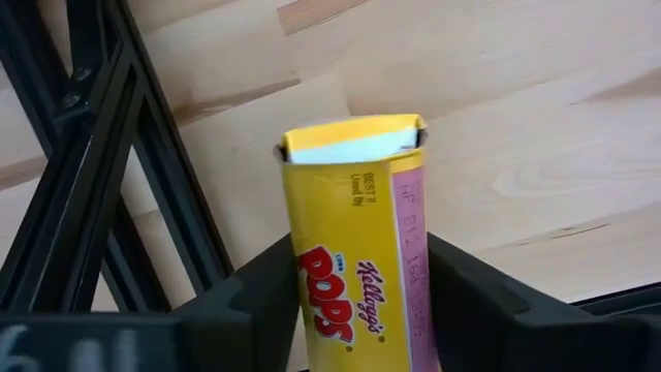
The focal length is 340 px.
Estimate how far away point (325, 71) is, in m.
0.201
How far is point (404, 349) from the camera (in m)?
0.084
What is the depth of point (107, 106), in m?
0.159
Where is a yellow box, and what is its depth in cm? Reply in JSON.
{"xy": [352, 164], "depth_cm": 7.7}
